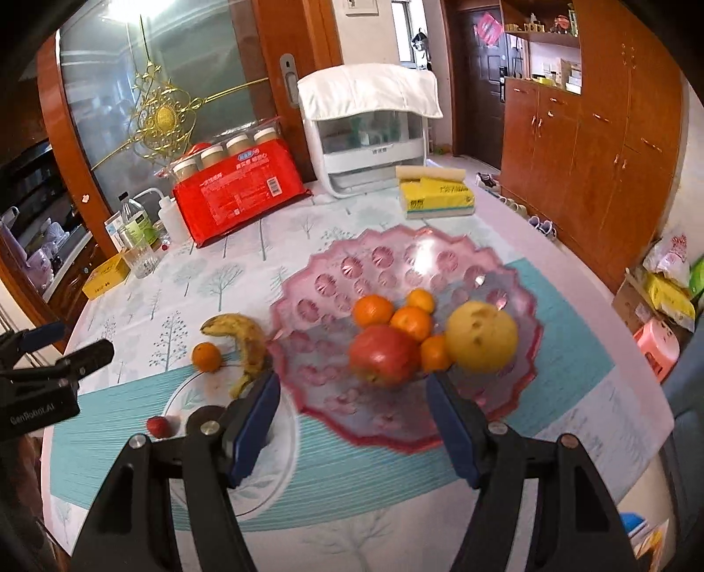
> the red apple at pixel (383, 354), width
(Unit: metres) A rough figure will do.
Close to 0.07m.
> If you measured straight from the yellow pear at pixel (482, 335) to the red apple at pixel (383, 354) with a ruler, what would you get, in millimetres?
Best guess: 88mm.
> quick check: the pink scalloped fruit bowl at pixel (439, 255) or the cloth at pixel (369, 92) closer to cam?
The nearer one is the pink scalloped fruit bowl.
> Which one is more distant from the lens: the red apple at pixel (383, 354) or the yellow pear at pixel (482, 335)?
the red apple
